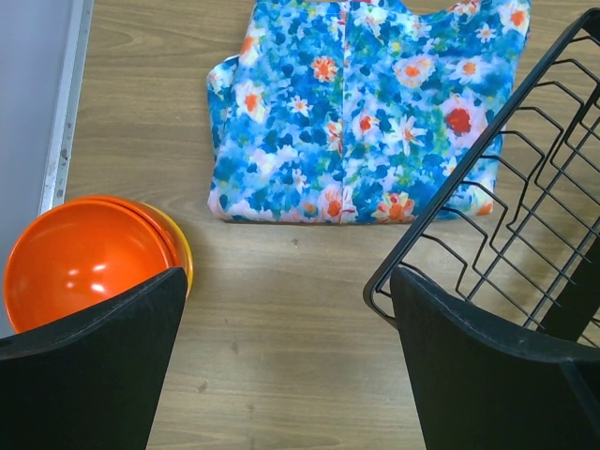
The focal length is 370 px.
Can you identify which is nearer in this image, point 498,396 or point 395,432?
point 498,396

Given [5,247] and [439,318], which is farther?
[5,247]

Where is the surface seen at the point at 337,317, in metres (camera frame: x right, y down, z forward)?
(0.033, 0.083, 0.348)

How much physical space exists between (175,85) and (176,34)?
5.4cm

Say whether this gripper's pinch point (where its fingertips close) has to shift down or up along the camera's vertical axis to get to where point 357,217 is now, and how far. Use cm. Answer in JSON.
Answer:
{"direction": "up", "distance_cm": 2.9}

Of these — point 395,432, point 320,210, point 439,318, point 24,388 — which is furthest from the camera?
point 395,432

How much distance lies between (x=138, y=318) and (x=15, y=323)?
193 mm

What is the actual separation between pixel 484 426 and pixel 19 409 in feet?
0.29

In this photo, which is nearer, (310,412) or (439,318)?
(439,318)

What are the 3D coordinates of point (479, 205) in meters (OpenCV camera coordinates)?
(0.156, -0.021, 0.321)

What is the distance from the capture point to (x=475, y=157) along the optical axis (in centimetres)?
24.3

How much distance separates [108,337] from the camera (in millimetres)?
91

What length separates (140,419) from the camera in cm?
10.9

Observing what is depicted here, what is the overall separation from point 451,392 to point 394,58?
1.083 ft

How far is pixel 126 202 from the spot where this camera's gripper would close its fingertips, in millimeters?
156

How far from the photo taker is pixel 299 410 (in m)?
0.34

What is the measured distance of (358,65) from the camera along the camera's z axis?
33.8 cm

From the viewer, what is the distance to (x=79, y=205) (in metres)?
0.24

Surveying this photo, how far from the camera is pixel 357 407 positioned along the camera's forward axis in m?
0.34

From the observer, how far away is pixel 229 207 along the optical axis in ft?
1.04

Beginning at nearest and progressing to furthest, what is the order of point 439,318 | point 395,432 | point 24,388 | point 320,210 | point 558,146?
point 24,388
point 439,318
point 320,210
point 395,432
point 558,146

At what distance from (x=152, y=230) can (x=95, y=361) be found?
0.17m

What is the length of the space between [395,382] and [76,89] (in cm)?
41.7

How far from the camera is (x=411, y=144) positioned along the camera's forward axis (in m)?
0.32

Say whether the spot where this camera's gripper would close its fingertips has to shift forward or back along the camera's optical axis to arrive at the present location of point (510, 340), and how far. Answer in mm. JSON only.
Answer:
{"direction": "back", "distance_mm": 74}

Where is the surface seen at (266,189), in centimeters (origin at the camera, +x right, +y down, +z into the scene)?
(-3.1, -3.4, 31.7)

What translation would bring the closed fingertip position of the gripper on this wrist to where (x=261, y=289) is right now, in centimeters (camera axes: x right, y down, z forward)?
(-3.3, 3.7, 19.6)
